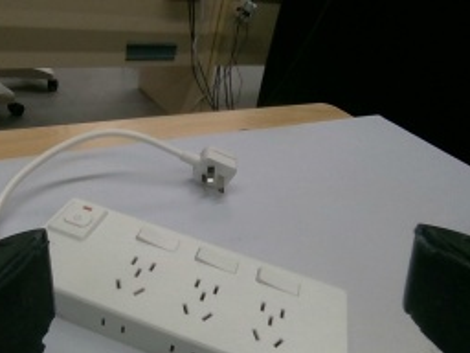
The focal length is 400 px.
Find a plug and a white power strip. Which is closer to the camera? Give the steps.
Plug: pixel (212, 164), depth ≈ 36.8 cm
White power strip: pixel (217, 311), depth ≈ 24.2 cm
Comparison: 24.2 < 36.8
Closer: white power strip
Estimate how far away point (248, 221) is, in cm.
36.2
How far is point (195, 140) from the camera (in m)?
0.466
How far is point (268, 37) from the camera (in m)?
1.705
